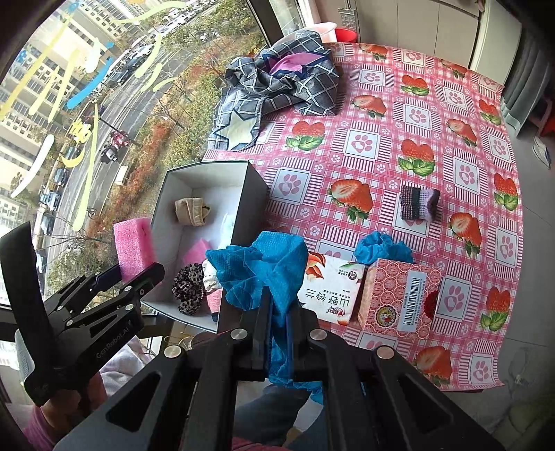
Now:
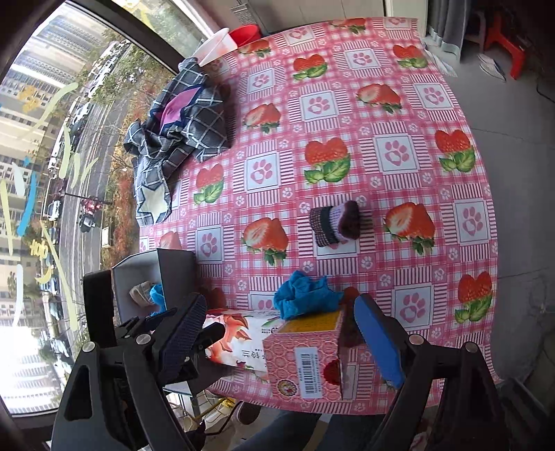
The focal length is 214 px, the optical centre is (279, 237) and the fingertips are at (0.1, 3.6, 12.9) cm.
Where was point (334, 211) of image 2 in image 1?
[424, 192]
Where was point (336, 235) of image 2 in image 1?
[420, 211]
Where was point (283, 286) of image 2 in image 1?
[369, 237]
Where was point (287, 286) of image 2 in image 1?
[372, 237]
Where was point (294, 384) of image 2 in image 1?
[396, 311]
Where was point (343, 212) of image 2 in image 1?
[432, 194]
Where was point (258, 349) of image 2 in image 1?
[327, 290]
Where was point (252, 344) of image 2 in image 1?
[322, 283]
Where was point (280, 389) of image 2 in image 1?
[378, 317]
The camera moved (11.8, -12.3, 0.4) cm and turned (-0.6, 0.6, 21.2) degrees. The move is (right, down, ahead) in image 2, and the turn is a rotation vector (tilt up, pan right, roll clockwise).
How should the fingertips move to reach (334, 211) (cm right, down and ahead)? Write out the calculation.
In image 1: (424, 192)
Lens distortion: too large to triangulate
Depth by eye: about 28.6 cm
Right of the camera: about 7.6 cm
Down from the camera: about -3.6 cm
Offset = (right, down, depth) - fingertips = (7.6, -3.6, 28.6) - (0.1, 3.6, 12.9) = (7.5, -7.2, 15.7) cm
Between the fingers? no
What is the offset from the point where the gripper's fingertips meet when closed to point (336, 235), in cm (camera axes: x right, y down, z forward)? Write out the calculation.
In image 1: (420, 211)
Lens distortion: too large to triangulate
Depth by eye: about 29.2 cm
Right of the camera = (x - centre x) * depth / focal length = (336 - 279) * 29.2 / 214 = 7.8 cm
Down from the camera = (y - centre y) * depth / focal length = (235 - 237) * 29.2 / 214 = -0.3 cm
Offset = (right, down, depth) - fingertips = (7.8, -0.3, 29.2) - (0.1, 3.6, 12.9) = (7.7, -3.9, 16.3) cm
Between the fingers? no
